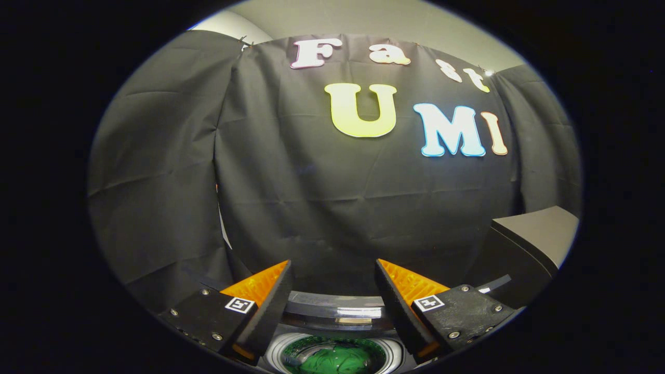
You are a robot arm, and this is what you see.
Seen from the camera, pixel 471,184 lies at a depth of 63.8 centimeters.
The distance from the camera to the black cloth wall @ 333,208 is 66.6 centimeters.
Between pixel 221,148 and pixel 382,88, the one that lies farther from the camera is pixel 382,88.
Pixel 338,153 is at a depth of 65.4 centimeters.
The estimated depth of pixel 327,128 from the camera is 63.8 centimeters.
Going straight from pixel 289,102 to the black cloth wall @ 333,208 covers 53.9 centimeters.
